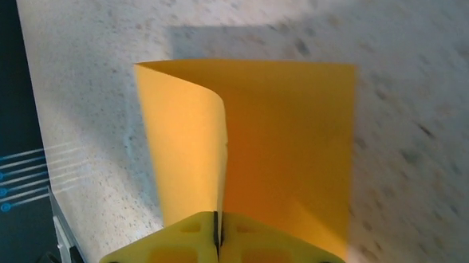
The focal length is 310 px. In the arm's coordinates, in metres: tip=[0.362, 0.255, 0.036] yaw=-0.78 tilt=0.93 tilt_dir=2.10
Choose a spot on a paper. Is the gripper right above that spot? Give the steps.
Paper: pixel (281, 114)
Spot straight below the gripper: (275, 202)
Error right in the image ≈ 0.000 m
Error up in the image ≈ 0.031 m
Image right, in the arm's axes = (cos(yaw), sin(yaw)) = (cos(-0.78), sin(-0.78)) = (0.711, -0.703)
Image up, in the arm's axes = (-sin(yaw), cos(yaw)) = (0.703, 0.711)
Move = error right × image right + error up × image up = 0.000 × (0.711, -0.703) + 0.031 × (0.703, 0.711) = (0.022, 0.022) m
Goal = tip + move = (0.362, 0.255) + (0.022, 0.022) = (0.384, 0.277) m
Length of the move = √(0.022² + 0.022²) = 0.031 m
Lined up (within 0.02 m)? 0.031 ≥ 0.02, so no
